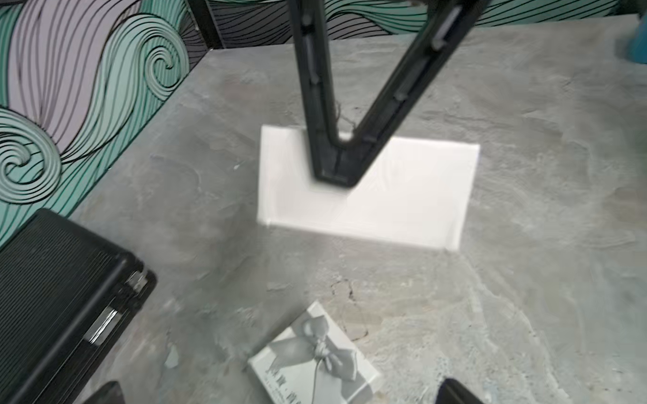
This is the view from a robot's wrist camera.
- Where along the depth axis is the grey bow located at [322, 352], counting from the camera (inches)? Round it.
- Approx. 10 in
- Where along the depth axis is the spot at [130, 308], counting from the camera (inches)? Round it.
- Approx. 12 in
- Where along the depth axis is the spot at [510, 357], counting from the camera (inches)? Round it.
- Approx. 10 in
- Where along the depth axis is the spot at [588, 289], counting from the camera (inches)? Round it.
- Approx. 11 in
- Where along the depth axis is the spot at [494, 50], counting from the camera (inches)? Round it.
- Approx. 20 in
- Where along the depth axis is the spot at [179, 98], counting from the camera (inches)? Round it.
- Approx. 24 in
